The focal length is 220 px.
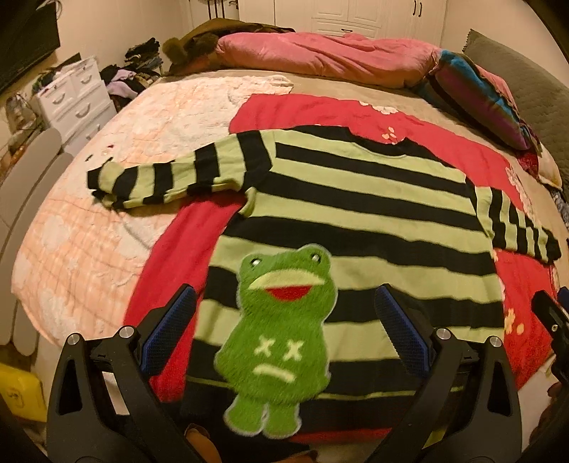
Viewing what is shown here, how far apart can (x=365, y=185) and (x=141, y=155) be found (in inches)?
18.58

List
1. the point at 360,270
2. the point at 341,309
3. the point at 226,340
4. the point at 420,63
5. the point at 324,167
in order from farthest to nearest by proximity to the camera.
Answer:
the point at 420,63
the point at 324,167
the point at 360,270
the point at 341,309
the point at 226,340

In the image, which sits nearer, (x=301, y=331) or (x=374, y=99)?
(x=301, y=331)

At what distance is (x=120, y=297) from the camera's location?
22.3cm

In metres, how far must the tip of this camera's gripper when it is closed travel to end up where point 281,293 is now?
0.096

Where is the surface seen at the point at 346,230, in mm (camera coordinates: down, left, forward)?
(4, -80, 274)

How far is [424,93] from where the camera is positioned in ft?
2.092

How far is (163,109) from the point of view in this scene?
0.539 m

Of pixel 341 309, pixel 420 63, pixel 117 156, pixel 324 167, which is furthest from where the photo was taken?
pixel 420 63

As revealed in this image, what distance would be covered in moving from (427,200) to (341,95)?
45.4 cm

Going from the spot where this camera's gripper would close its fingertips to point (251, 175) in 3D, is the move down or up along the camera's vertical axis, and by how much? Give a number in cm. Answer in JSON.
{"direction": "up", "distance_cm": 11.0}

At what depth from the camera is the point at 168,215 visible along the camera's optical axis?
307 mm

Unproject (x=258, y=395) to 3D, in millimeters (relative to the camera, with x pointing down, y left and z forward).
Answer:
(147, 23, 149)

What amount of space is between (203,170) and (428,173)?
0.415 m

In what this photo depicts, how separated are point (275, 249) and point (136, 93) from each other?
1.696m

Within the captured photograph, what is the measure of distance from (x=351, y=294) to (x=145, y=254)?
27.7cm

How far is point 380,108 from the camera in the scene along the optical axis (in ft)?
1.599

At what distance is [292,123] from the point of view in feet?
1.393

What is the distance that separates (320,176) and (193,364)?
0.305 metres

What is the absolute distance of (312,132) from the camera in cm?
39.5

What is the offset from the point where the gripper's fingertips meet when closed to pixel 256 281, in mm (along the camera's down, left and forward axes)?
(21, 28, 91)

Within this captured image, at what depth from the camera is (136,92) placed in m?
1.110

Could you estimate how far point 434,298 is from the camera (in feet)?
0.700

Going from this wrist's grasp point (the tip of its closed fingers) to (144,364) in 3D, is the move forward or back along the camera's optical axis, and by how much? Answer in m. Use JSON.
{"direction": "back", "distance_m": 0.076}

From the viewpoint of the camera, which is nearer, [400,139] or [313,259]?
[313,259]

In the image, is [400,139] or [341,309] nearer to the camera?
[341,309]

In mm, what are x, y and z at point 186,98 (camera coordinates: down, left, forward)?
(-420, 319, 574)
